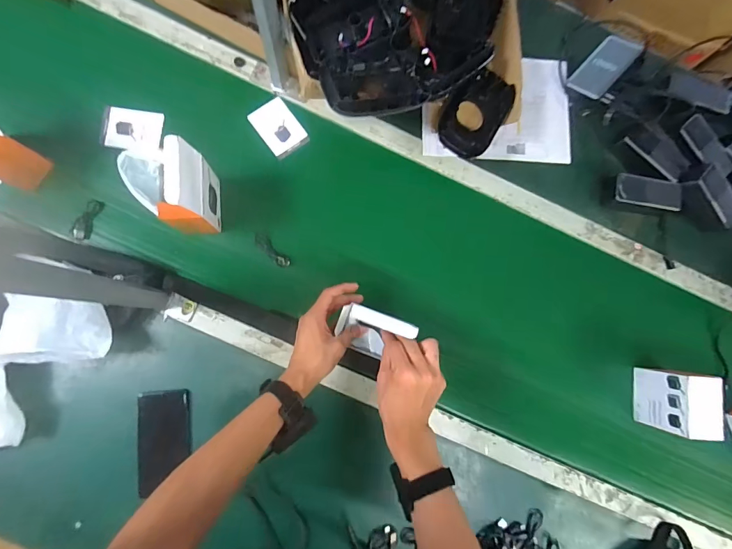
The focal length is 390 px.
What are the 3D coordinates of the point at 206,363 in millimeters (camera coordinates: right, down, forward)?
(-264, 147, 646)

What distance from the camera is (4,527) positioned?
61.4cm

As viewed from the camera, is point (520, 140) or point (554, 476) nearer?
point (554, 476)

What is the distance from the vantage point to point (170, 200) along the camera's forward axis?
0.508 metres

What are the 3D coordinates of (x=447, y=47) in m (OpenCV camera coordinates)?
(0.128, -0.358, 0.614)

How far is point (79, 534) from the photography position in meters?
0.590

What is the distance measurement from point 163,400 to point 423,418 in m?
0.420

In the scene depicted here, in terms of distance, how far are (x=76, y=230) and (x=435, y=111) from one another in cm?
62.8

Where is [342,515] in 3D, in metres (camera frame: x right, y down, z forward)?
(-0.039, 0.395, 0.639)

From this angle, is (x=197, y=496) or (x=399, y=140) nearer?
(x=197, y=496)

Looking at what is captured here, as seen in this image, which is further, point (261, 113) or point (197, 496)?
point (261, 113)

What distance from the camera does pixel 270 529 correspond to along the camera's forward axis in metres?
0.613

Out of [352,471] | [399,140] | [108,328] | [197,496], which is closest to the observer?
[197,496]

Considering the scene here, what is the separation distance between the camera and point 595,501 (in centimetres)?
69.1

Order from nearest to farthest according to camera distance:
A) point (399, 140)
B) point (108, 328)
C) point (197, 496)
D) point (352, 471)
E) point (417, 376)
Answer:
point (197, 496) < point (417, 376) < point (108, 328) < point (352, 471) < point (399, 140)

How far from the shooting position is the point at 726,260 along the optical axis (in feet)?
2.713

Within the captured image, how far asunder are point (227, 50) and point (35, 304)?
0.518 meters

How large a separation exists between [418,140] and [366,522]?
2.191 ft

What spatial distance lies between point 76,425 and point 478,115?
2.768 ft

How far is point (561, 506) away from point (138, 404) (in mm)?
730

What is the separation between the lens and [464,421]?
67.8cm

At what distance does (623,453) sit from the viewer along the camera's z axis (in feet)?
2.505

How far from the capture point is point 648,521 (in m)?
0.684
